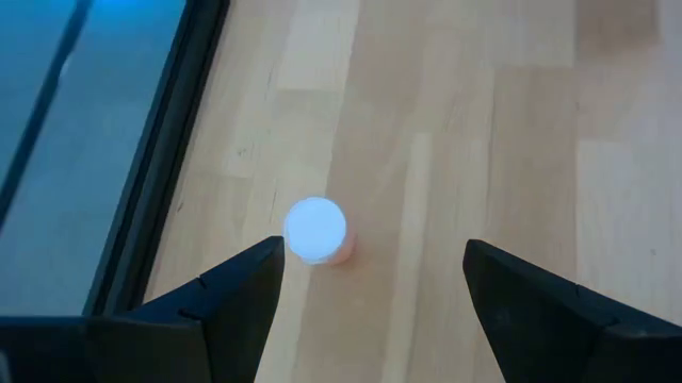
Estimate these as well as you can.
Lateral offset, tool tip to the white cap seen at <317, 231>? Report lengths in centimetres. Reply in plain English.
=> Measured sideways from the fingers, the position of the white cap seen at <317, 231> is 2.1 cm left.
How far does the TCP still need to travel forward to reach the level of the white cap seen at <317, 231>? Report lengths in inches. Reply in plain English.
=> Moving straight along its axis, the tool tip reaches the level of the white cap seen at <317, 231> after 1.2 in.
